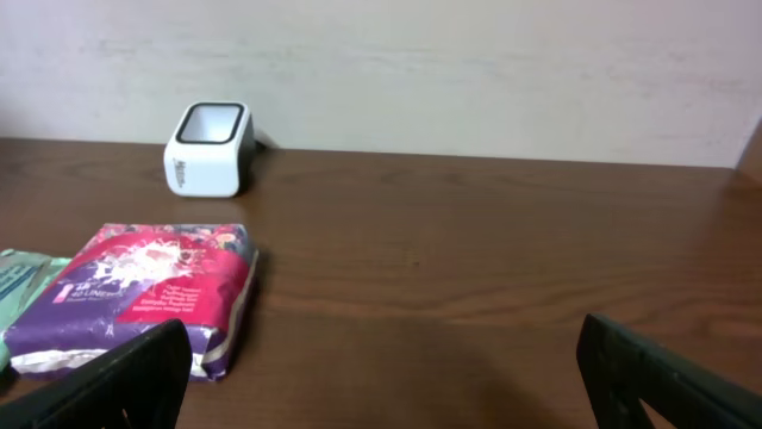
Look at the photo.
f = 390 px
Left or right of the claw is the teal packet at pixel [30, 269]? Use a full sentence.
For alignment with the teal packet at pixel [30, 269], the direction of travel is left.

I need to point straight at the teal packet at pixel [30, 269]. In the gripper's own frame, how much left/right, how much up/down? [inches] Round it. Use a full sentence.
Aligning the claw with the teal packet at pixel [30, 269] in the gripper frame takes 11 inches left and 4 inches down.

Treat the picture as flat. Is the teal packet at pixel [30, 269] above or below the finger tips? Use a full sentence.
The teal packet at pixel [30, 269] appears above the finger tips in the picture.

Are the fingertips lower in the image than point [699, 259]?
Yes.

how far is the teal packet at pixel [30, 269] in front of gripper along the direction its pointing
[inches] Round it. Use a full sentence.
The fingertips would draw level with the teal packet at pixel [30, 269] after a forward move of 7 inches.

